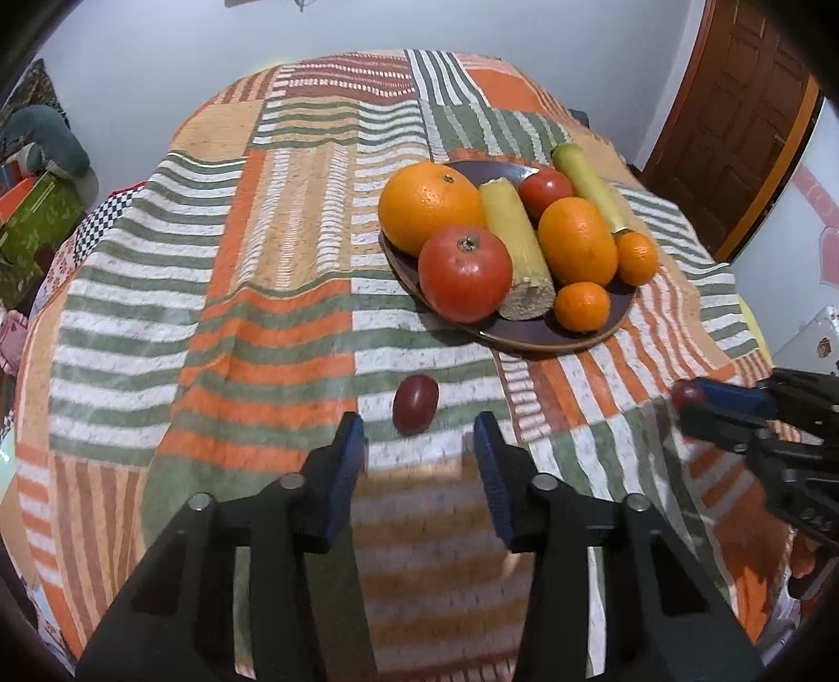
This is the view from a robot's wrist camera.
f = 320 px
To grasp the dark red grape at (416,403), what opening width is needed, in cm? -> Roughly 2.0 cm.
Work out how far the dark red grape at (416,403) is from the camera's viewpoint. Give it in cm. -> 13.8 cm.
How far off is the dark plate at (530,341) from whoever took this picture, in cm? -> Depth: 17.4 cm.
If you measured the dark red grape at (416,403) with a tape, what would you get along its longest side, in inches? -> I'd say 1.2 in.
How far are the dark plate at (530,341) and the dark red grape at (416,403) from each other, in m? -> Roughly 0.078 m.
